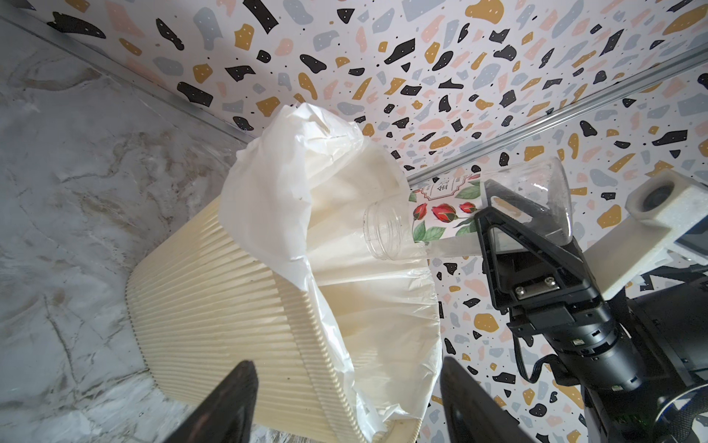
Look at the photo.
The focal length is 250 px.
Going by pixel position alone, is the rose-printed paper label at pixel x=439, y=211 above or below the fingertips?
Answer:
The rose-printed paper label at pixel x=439, y=211 appears above the fingertips in the 2D image.
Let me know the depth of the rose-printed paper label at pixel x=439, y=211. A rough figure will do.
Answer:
From the lens, the rose-printed paper label at pixel x=439, y=211 is about 7 in away.
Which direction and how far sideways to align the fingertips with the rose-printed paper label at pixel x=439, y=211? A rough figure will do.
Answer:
The sideways correction needed to align the end effector with the rose-printed paper label at pixel x=439, y=211 is 3 in right.
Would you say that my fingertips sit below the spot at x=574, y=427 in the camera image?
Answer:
No.
